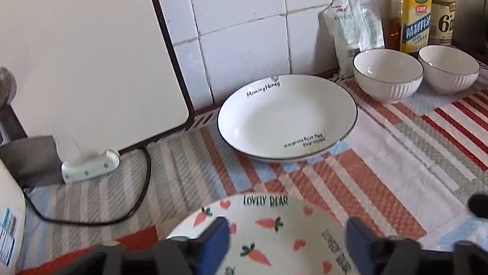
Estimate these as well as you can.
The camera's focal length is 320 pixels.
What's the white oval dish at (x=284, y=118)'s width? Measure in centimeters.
19.7
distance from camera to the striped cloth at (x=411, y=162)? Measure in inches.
15.6
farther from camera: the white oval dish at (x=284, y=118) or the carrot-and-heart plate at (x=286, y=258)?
white oval dish
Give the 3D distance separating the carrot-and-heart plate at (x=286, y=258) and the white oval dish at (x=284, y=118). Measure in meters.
0.234
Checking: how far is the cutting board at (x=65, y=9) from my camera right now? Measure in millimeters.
309
